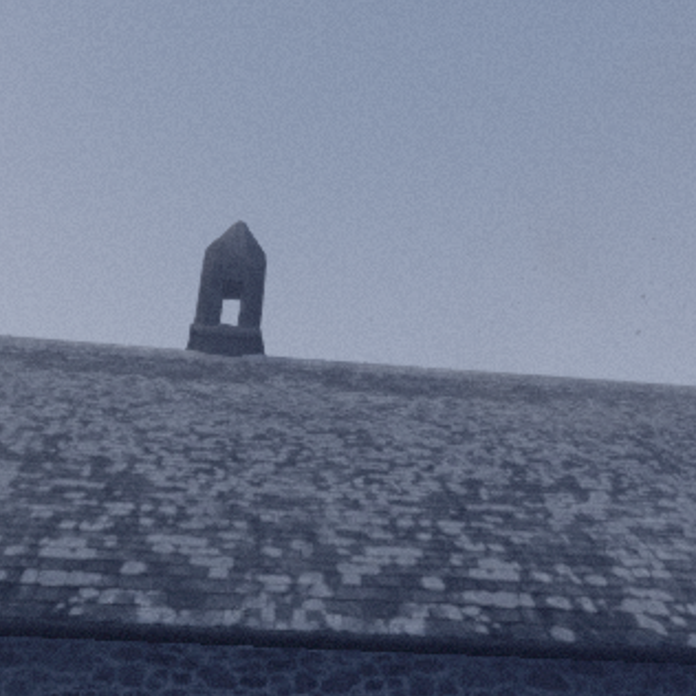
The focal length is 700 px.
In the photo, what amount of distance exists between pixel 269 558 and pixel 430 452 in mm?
4780

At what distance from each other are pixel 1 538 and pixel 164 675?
3.40 metres

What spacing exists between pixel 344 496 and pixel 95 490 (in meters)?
4.34

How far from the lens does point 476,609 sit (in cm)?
1069

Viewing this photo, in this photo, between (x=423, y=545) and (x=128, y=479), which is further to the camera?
(x=128, y=479)

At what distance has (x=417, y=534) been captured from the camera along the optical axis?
12.2 m

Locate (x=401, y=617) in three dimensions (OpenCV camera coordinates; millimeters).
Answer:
(762, 3786, 10362)

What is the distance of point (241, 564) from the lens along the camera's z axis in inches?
434

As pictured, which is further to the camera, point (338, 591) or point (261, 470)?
point (261, 470)

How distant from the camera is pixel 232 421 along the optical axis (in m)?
15.3

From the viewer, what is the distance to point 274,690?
981cm

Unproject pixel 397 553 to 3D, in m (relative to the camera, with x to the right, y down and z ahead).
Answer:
(0.79, 3.27, 11.65)

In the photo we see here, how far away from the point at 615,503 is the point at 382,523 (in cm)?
464

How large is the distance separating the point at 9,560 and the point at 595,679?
27.9 ft

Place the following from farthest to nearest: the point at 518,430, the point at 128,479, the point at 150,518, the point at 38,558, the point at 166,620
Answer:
the point at 518,430, the point at 128,479, the point at 150,518, the point at 38,558, the point at 166,620

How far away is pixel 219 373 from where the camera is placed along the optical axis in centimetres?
1751

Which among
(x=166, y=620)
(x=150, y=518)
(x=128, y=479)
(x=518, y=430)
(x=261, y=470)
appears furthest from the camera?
(x=518, y=430)

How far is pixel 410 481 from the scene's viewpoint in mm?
13761

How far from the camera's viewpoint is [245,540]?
38.0ft

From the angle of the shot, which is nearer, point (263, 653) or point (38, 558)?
point (263, 653)

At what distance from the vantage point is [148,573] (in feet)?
34.9

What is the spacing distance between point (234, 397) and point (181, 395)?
1193 mm

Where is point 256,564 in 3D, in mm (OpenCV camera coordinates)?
(-1394, 3276, 11077)
